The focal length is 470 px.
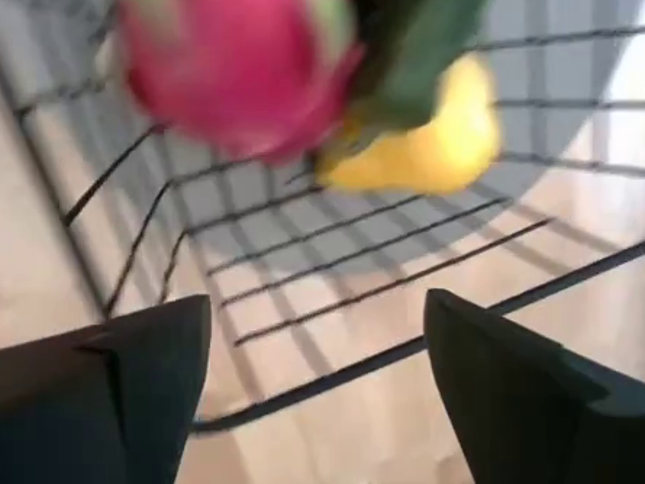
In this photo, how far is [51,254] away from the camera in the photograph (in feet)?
0.746

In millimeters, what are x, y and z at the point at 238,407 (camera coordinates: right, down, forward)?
(-56, 110, 306)

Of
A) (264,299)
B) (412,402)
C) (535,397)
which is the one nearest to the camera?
(535,397)

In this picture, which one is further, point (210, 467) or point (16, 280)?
point (210, 467)

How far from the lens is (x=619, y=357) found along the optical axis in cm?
44.9

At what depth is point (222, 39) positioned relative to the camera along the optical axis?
4.95 inches

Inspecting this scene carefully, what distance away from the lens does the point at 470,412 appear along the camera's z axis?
0.088 metres

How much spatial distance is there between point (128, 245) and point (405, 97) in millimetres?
169

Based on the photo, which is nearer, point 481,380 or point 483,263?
point 481,380

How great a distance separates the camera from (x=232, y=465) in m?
0.320

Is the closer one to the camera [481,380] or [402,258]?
[481,380]

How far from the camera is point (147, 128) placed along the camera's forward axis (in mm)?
225

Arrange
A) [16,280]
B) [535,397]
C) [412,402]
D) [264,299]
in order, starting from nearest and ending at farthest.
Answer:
[535,397] → [16,280] → [264,299] → [412,402]

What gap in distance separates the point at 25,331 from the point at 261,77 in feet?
0.657

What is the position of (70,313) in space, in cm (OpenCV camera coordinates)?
(-13.8, 4.0, 24.1)

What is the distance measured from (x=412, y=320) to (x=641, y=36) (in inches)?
9.55

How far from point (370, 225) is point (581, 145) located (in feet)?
0.547

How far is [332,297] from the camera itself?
1.008ft

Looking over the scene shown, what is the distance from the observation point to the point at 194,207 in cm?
25.1

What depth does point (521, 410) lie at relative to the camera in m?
0.075

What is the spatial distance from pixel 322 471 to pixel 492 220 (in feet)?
0.728

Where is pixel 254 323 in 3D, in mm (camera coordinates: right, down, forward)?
(-43, 51, 291)
